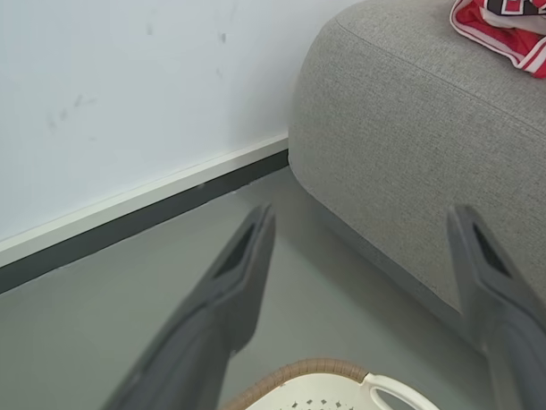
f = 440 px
> Is the separation between the surface at (357, 94) and the camera under 0.9 m?
Yes
> whats closer to the camera the surface at (477, 132) or the surface at (301, 28)
The surface at (477, 132)
> Please report the distance between the lens and the surface at (88, 57). In metres, please.
0.480 m
> distance from camera to the surface at (36, 256) (metres)?
0.567 m
> Estimate how far from the lens the surface at (466, 4) is. In metres, please.
0.395 m
> I want to know how far the surface at (399, 142) is from the camera. In metres, please.
0.415 m
> What's the as-the-crow-flies distance from the surface at (88, 57) to the surface at (357, 94) (metres)?
0.281 m
